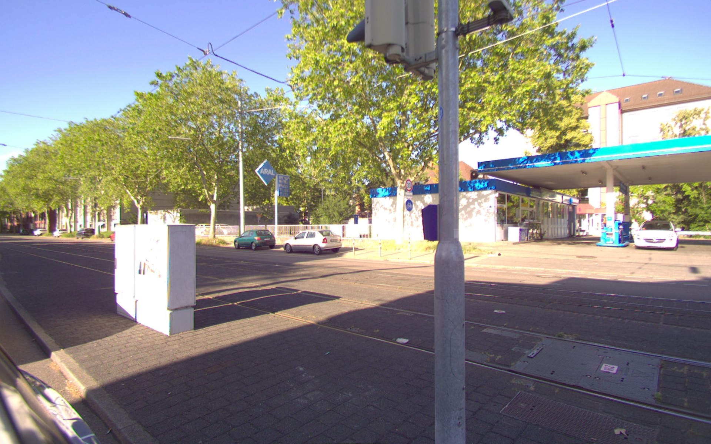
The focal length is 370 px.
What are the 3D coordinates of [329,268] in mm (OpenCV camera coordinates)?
(-650, 1515, 11952)

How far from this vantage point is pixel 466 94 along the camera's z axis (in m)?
1.95

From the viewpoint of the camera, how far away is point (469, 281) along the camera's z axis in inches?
358

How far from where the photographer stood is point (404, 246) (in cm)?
2117

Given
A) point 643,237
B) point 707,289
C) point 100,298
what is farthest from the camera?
point 643,237

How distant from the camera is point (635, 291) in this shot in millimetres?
7653

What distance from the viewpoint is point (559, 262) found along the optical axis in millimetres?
14526

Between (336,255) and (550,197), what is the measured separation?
21.9 m

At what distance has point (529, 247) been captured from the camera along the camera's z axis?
1971cm

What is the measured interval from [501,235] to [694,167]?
1165 cm

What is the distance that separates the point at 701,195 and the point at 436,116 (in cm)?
4841

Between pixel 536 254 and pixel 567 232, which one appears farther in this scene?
pixel 567 232

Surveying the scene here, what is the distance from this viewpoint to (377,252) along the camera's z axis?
20.9 m

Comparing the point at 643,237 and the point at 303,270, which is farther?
the point at 643,237

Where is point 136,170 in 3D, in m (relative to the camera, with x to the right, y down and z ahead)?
(-22.13, -5.07, 38.33)

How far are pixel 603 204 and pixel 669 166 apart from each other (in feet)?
77.1

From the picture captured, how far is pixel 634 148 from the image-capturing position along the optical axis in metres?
18.0

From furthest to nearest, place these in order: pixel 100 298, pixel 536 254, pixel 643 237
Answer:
pixel 643 237 > pixel 536 254 > pixel 100 298

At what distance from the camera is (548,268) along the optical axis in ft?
44.5

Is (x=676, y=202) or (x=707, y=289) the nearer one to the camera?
(x=707, y=289)

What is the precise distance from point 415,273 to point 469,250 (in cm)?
864

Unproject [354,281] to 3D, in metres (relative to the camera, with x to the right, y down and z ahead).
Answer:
(0.12, 1.47, 9.21)

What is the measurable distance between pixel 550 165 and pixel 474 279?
14488 millimetres
